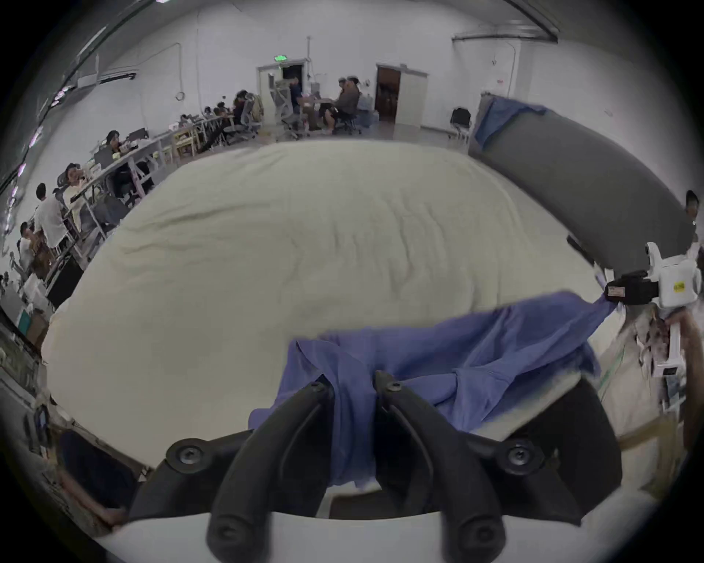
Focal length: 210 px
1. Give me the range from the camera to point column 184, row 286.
12.7 inches
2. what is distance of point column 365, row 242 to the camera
16.4 inches
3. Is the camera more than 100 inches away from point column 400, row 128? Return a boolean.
True
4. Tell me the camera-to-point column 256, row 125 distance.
144.1 inches
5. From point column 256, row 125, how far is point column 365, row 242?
210.9 inches
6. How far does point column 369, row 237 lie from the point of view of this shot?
16.8 inches
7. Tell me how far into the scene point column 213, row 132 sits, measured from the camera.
122.7 inches
